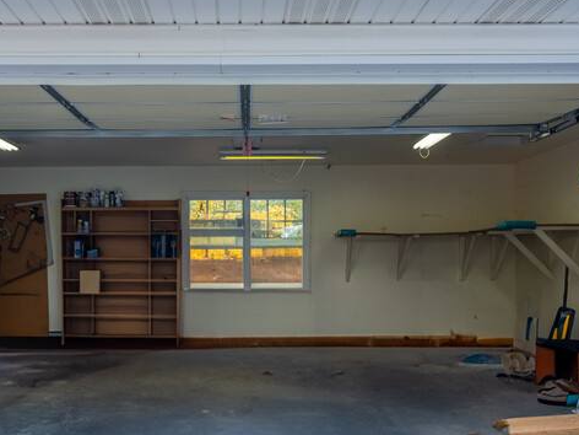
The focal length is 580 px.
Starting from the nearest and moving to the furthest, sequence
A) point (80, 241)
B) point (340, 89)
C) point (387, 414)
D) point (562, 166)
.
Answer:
point (340, 89)
point (387, 414)
point (562, 166)
point (80, 241)

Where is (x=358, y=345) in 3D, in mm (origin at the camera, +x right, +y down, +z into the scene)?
(925, 1730, 7736)

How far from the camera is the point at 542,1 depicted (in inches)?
100

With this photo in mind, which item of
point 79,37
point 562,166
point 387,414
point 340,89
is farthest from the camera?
point 562,166

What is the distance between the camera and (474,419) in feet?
14.6

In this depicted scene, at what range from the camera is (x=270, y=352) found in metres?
7.24

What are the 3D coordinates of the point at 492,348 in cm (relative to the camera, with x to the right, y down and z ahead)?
(266, 173, 765)

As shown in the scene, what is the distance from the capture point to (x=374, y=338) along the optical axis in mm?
7806

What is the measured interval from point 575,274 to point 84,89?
4901 millimetres

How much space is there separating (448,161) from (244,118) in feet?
12.9

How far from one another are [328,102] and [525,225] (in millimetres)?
2957

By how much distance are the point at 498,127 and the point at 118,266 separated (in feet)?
17.0

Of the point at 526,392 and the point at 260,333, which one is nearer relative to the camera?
the point at 526,392

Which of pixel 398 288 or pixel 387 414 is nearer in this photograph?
pixel 387 414

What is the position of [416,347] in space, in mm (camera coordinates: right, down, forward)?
(1687, 1735, 7716)

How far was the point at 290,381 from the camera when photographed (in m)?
5.70

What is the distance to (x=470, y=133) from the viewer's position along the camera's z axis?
5224 mm

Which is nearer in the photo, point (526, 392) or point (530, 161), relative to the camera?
point (526, 392)

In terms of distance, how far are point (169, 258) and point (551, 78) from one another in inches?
223

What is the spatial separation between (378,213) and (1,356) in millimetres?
5064

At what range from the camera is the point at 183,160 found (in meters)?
7.28

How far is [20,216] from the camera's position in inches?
306

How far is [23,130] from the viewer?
4.82 m
